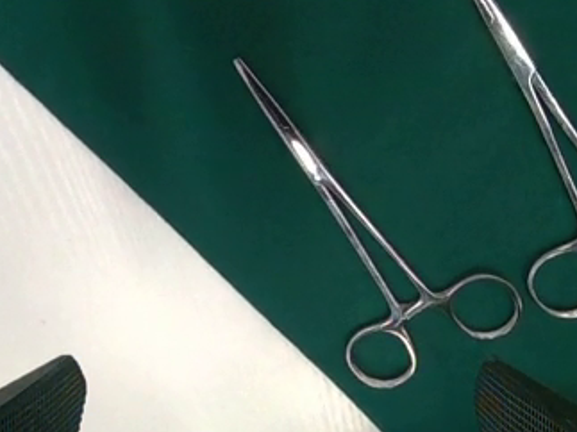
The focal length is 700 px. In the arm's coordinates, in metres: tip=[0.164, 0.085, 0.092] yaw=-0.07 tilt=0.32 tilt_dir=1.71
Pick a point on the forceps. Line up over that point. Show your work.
Forceps: pixel (372, 231)
Spot straight below the gripper: (298, 204)
Offset right in the picture ≈ 0.024 m
Offset up in the picture ≈ -0.008 m
Picture right, in the arm's axes = (cos(yaw), sin(yaw)) = (cos(-0.07), sin(-0.07)) = (0.998, -0.070)
Picture up, in the arm's axes = (-sin(yaw), cos(yaw)) = (0.070, 0.998)
Move = offset right × picture right + offset up × picture up = 0.024 × (0.998, -0.070) + (-0.008) × (0.070, 0.998) = (0.023, -0.010) m
Target = tip + move = (0.164, 0.085) + (0.023, -0.010) = (0.187, 0.075) m
Length of the move = √(0.023² + (-0.010)²) = 0.025 m
Lined up to begin with (within 0.02 m)? 0.025 ≥ 0.02, so no
